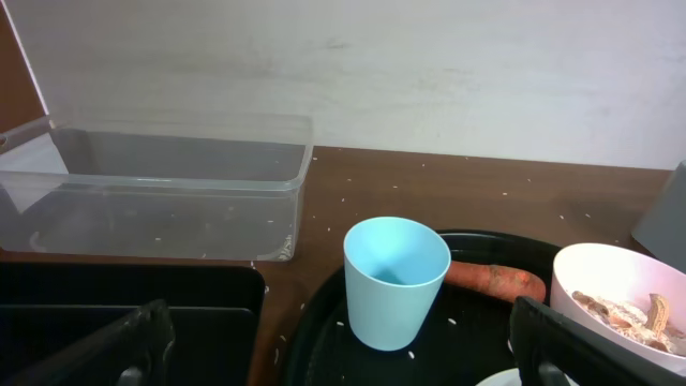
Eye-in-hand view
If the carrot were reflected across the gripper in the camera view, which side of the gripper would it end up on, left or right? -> Left
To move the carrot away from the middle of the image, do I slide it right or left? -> Right
